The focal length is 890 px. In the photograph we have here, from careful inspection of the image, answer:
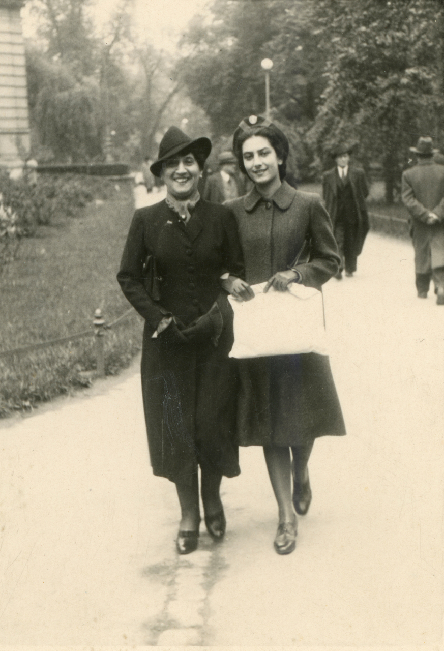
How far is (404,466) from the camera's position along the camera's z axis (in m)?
5.29

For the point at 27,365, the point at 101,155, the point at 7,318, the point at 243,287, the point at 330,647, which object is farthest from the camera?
the point at 101,155

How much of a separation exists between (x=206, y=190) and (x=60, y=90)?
41.0m

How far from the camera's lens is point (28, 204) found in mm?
20234

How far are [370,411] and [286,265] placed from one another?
2.49 m

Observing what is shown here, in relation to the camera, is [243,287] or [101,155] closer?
[243,287]

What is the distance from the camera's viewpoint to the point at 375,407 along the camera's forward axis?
6.50m

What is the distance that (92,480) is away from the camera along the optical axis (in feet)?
17.4

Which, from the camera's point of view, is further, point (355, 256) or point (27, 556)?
point (355, 256)

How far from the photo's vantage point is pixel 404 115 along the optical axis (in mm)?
25047

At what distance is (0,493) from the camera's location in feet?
16.7

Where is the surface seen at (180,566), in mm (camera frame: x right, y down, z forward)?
(-191, 1115, 4137)

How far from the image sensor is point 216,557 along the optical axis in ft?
13.9

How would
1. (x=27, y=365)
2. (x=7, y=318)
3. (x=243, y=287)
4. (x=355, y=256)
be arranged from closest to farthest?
(x=243, y=287)
(x=27, y=365)
(x=7, y=318)
(x=355, y=256)

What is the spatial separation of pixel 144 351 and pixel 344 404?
2.66m

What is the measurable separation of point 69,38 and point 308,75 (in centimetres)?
1356

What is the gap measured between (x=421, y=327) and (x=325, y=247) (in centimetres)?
506

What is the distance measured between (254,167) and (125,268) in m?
0.76

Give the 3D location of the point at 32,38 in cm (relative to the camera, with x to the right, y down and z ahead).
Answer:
(-1165, -1765, 5506)

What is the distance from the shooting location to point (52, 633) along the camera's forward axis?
351 cm

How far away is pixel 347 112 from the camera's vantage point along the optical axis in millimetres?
26234

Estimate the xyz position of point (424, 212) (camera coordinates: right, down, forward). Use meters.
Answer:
(2.41, -1.35, 10.63)

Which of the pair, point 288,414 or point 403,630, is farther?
point 288,414
